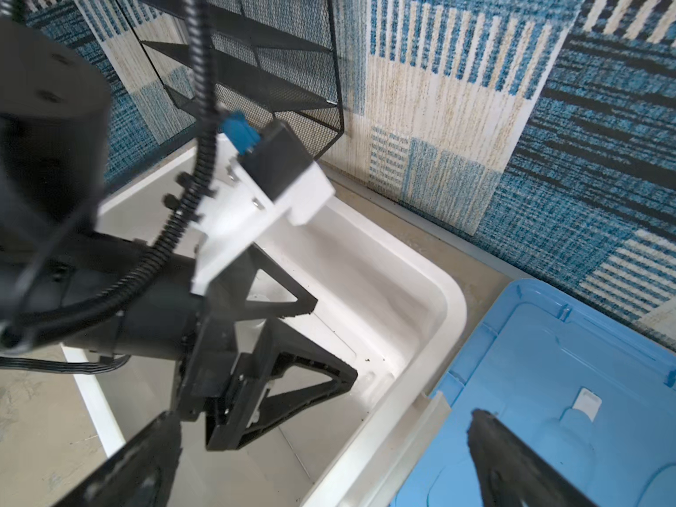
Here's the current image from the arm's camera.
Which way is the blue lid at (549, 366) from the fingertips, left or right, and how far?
Right 25.6 centimeters.
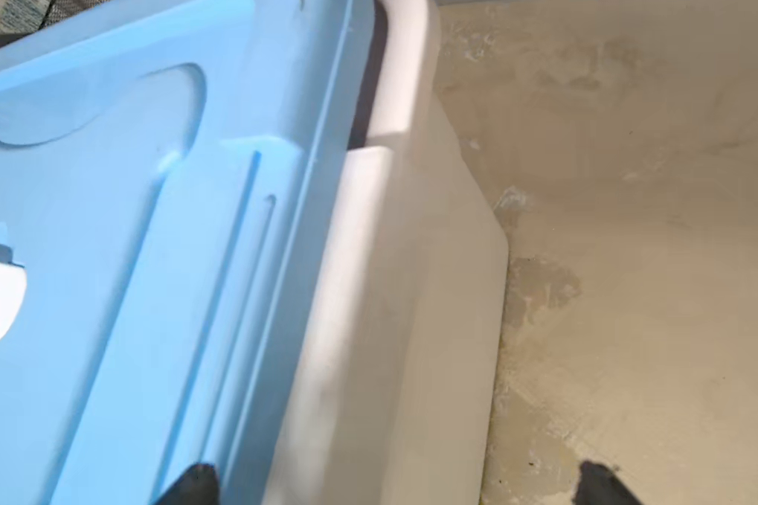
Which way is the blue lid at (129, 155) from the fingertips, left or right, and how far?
Left 8.5 centimeters.
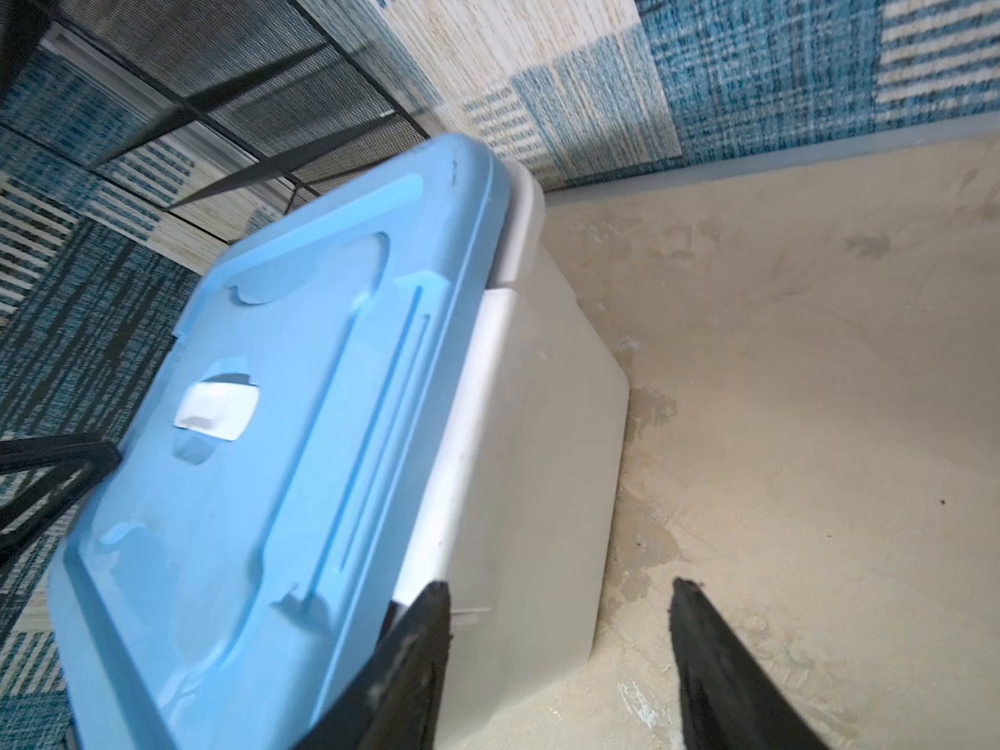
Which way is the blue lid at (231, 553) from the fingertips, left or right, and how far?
Left 12.2 centimeters.
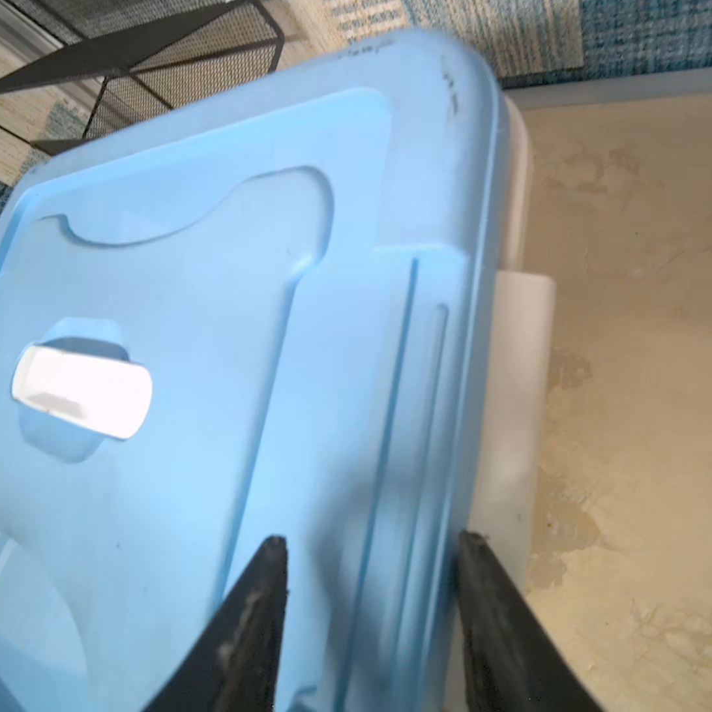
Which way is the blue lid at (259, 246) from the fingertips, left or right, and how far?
Left 3.7 centimeters.
